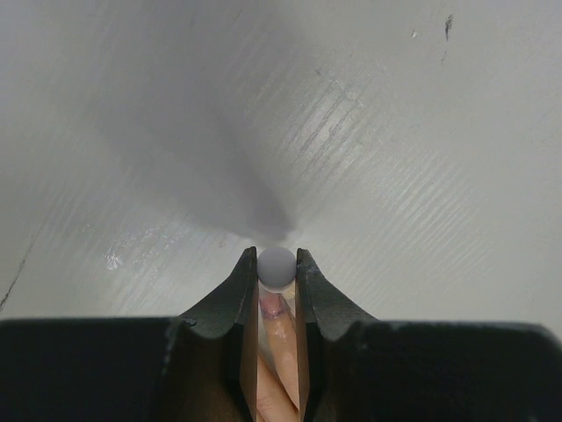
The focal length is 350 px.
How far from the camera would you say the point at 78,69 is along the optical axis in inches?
4.52

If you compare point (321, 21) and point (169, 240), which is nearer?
point (321, 21)

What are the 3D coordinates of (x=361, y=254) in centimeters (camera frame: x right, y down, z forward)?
(3.9, 1.9, 17.1)

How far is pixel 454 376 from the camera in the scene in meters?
0.031

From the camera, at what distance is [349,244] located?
16.7 cm

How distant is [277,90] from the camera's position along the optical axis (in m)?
0.127

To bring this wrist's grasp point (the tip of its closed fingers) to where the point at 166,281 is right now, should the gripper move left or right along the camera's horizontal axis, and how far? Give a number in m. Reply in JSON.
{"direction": "left", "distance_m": 0.053}

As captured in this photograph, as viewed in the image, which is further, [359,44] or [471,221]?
[471,221]

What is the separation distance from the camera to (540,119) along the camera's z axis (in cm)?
14.8

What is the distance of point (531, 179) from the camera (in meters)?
0.163

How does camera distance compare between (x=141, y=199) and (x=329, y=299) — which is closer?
(x=329, y=299)

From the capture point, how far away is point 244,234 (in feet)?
0.511

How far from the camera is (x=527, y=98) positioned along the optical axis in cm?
14.2

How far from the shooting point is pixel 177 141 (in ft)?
0.431

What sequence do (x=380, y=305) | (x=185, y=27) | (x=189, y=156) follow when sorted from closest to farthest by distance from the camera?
(x=185, y=27) → (x=189, y=156) → (x=380, y=305)

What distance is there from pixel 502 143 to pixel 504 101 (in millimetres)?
19

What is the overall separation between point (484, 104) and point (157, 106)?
0.427 feet

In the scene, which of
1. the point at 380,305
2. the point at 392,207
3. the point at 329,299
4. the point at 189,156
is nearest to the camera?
the point at 329,299

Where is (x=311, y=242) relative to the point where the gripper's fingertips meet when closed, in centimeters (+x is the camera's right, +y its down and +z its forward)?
(1.5, -0.5, 1.3)

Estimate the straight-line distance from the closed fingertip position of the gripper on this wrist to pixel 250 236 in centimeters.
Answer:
1.7

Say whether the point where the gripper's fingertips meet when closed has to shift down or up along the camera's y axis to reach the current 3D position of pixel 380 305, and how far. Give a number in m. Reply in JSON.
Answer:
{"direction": "down", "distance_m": 0.032}

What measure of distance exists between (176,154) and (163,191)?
0.66 inches

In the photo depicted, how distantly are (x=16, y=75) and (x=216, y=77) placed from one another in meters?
0.066

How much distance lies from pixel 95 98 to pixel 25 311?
0.356 feet

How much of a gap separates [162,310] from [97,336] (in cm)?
14.7

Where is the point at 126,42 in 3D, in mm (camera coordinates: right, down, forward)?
(-52, -58, 113)

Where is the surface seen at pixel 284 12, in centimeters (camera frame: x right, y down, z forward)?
(0.1, -6.9, 11.6)
